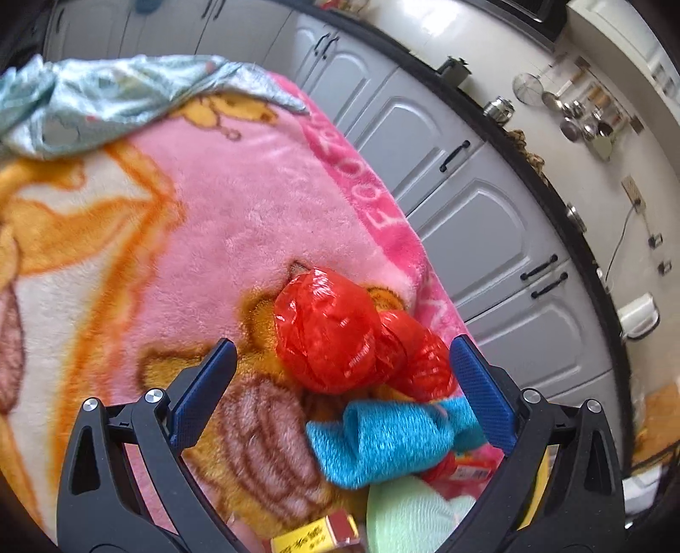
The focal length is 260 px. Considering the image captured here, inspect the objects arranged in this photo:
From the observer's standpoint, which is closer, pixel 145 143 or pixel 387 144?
pixel 145 143

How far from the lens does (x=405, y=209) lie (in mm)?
829

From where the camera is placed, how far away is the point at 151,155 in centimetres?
16.8

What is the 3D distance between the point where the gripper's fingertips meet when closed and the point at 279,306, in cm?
3.6

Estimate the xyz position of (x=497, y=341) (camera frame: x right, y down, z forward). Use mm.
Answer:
(500, 225, 698)

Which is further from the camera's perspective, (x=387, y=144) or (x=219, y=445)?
(x=387, y=144)

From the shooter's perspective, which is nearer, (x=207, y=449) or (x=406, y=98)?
(x=207, y=449)

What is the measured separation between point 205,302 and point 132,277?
5.2cm

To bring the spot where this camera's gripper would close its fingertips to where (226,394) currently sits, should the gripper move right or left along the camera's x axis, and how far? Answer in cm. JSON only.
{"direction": "left", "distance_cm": 6.2}

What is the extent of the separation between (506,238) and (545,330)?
299 millimetres

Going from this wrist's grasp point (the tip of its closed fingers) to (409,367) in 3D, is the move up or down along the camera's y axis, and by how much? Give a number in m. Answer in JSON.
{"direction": "down", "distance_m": 0.022}

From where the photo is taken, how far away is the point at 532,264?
57.6cm

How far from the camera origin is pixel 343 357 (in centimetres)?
11.2

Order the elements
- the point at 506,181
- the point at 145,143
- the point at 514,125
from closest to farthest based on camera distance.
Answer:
the point at 145,143 < the point at 506,181 < the point at 514,125

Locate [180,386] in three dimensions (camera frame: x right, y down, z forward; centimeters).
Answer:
(-5.4, 3.9, 7.1)

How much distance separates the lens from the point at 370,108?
2.618 feet

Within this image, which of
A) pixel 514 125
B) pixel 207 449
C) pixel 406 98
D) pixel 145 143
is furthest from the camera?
pixel 514 125

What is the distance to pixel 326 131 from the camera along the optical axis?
33.8cm

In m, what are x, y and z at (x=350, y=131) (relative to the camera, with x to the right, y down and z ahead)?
(0.040, -0.526, 0.890)

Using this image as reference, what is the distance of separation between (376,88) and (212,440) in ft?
3.26

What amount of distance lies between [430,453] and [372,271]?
0.16 m

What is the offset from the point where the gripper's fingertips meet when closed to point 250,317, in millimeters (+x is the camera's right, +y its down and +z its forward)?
(-55, -5, 26)

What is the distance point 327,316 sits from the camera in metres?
0.12

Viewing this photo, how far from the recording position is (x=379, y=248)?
0.844ft

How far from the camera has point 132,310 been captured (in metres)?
0.12

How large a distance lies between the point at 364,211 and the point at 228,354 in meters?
0.22

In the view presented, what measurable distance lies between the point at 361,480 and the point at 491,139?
75.9 cm
